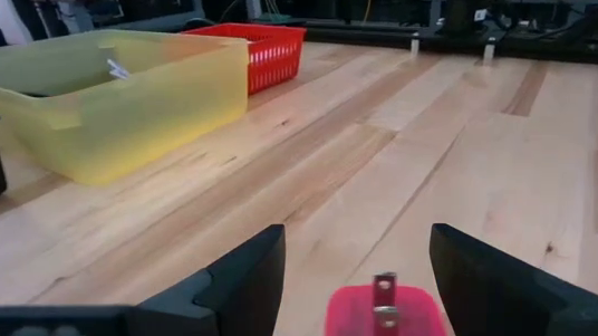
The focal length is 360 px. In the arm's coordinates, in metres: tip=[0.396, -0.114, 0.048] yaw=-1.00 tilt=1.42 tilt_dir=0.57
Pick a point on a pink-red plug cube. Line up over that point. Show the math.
Pink-red plug cube: pixel (387, 329)
Where the gripper would land: (358, 282)
Error right in the image ≈ 0.005 m
Error up in the image ≈ -0.023 m
Image right, in the arm's axes = (cos(yaw), sin(yaw)) = (cos(-1.00), sin(-1.00)) = (0.540, -0.841)
Image up, in the arm's axes = (-sin(yaw), cos(yaw)) = (0.841, 0.540)
Move = error right × image right + error up × image up = 0.005 × (0.540, -0.841) + (-0.023) × (0.841, 0.540) = (-0.017, -0.017) m
Goal = tip + move = (0.396, -0.114) + (-0.017, -0.017) = (0.379, -0.131) m
Distance to move = √((-0.017)² + (-0.017)²) = 0.024 m
Lined up before the move (within 0.02 m)? 0.024 ≥ 0.02, so no
